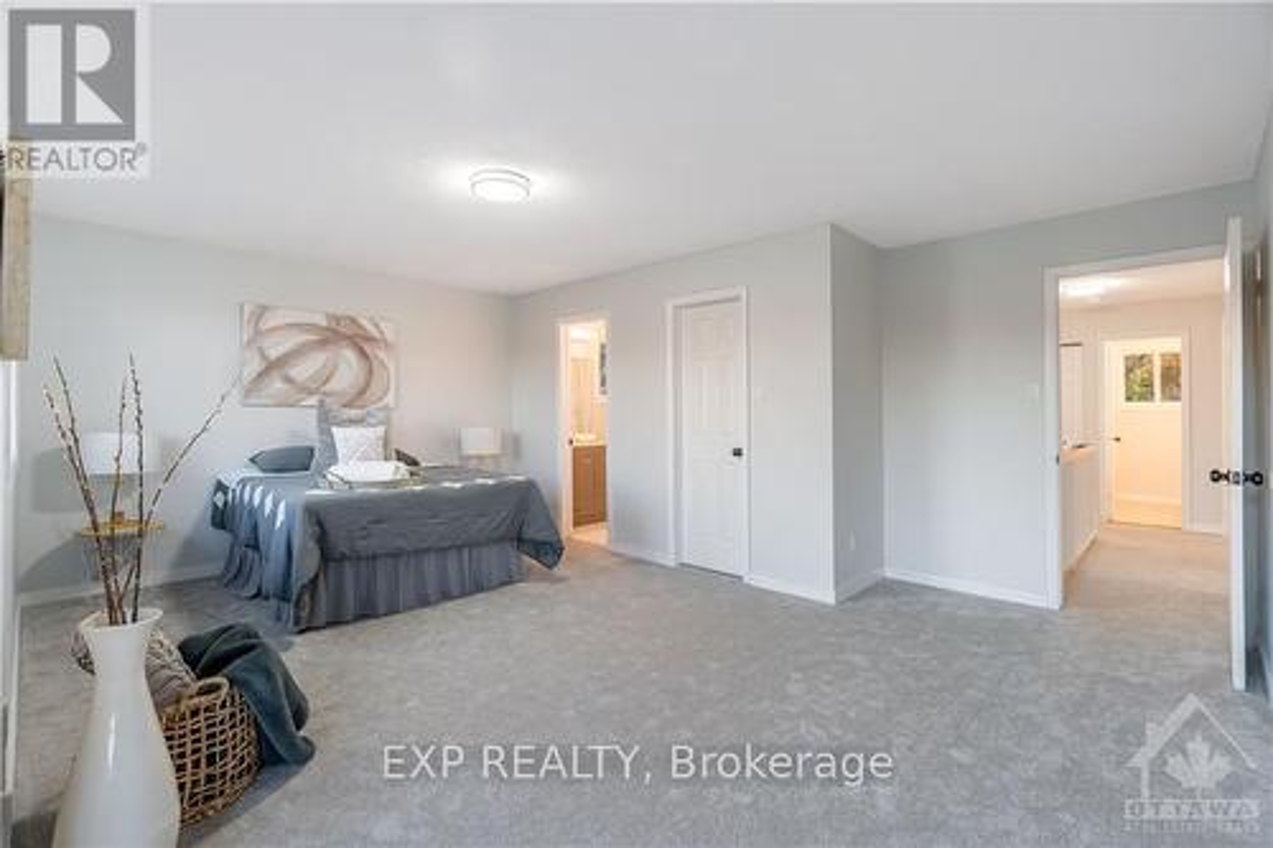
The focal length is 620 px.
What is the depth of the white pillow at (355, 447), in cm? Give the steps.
Edges: (334, 444), (385, 444)
Physical size ≈ 36.0 cm
Size in the image = 385 - 334 = 51 px
Depth = focal length · physical size / size in the image = 620 · 36.0 / 51 = 437.6 cm
